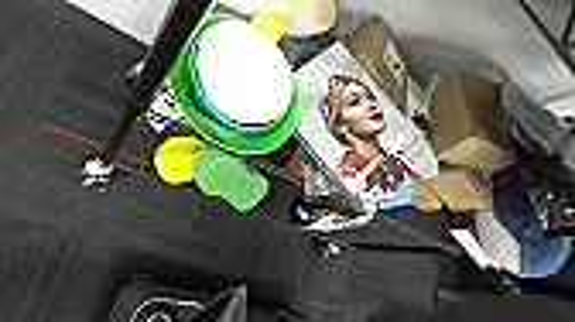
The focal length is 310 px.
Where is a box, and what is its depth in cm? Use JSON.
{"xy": [470, 145], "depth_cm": 55.6}
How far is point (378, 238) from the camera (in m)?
1.545
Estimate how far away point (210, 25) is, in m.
0.418
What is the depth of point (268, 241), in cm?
117.3
